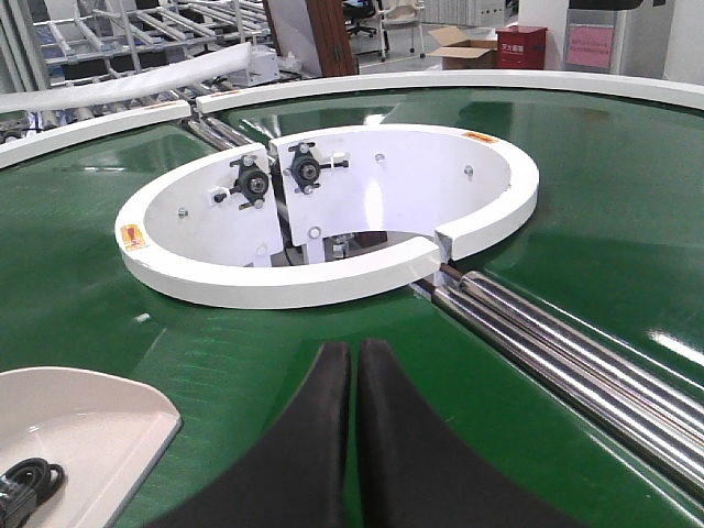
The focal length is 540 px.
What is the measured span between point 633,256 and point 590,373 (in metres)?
0.233

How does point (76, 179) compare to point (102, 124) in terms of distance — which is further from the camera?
point (102, 124)

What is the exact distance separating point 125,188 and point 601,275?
816 mm

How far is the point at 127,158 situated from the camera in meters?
1.187

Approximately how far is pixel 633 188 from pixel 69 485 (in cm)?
80.5

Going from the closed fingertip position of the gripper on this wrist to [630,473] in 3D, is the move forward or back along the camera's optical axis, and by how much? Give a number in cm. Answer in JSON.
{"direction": "forward", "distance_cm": 26.8}

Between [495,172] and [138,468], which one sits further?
[495,172]

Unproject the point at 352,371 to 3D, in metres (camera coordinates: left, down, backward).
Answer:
(0.000, 0.027, -0.115)

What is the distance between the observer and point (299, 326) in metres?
0.578

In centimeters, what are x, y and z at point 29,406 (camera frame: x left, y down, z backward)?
(27.9, 13.9, -47.2)

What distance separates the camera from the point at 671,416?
1.415 feet

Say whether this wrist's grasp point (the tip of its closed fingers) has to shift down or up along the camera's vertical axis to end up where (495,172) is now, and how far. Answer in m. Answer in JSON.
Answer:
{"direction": "up", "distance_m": 0.152}

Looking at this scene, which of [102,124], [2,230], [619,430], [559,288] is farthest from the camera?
[102,124]

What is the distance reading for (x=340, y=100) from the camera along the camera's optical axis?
1.521 m

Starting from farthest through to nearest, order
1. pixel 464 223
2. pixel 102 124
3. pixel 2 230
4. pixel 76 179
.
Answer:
pixel 102 124
pixel 76 179
pixel 2 230
pixel 464 223

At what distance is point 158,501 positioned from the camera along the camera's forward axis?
0.404 m

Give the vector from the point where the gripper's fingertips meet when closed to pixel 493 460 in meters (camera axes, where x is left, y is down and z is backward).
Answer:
(-0.105, 0.131, -0.289)

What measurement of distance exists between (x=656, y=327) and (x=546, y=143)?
59.1cm

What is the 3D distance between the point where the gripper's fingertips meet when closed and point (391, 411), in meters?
0.034

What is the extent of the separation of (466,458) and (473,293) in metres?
0.554

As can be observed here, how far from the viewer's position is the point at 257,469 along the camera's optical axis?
71 mm

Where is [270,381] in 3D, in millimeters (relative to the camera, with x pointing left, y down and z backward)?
(77, 127, -508)

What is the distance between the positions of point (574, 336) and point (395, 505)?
515 mm

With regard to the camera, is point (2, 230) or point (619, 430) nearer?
point (619, 430)

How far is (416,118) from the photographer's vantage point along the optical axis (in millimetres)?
1295

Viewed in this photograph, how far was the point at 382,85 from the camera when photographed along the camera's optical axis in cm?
157.4

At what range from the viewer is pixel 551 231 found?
2.387ft
